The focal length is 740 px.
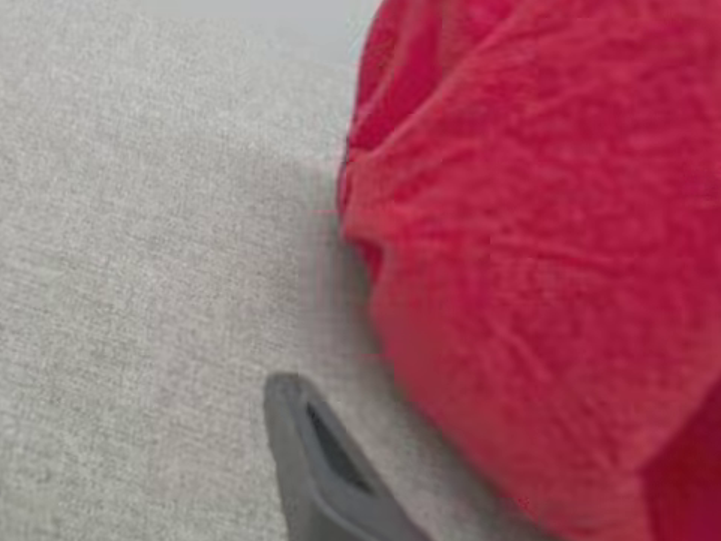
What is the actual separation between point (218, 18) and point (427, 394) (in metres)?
0.25

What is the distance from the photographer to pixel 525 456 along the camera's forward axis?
0.545ft

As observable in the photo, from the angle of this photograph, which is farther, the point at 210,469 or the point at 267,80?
the point at 267,80

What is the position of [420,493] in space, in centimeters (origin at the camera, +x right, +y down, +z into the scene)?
(1.4, 5.2, 17.7)

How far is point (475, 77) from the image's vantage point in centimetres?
17.0

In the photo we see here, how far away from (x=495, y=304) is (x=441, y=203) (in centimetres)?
2.7

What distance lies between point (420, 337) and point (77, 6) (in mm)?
217

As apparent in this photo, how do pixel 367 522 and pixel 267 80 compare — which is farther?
pixel 267 80

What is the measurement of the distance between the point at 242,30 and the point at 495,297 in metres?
0.24

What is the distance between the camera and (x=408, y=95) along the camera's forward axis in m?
0.21

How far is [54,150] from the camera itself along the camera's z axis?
209mm

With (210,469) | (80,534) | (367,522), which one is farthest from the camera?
(210,469)

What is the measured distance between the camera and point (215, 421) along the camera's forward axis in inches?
6.38

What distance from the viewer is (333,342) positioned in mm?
201

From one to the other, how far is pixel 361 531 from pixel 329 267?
151mm

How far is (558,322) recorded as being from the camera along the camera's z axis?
0.522ft

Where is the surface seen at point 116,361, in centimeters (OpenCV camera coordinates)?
(-5.4, 2.1, 16.1)

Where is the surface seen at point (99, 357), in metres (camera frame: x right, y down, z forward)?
(-0.058, 0.019, 0.160)

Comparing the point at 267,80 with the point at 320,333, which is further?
the point at 267,80

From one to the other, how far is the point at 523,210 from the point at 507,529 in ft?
0.24

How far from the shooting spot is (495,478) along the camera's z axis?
182 mm

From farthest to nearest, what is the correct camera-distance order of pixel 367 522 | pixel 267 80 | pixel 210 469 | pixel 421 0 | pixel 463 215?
1. pixel 267 80
2. pixel 421 0
3. pixel 463 215
4. pixel 210 469
5. pixel 367 522

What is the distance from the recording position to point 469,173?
0.569 ft
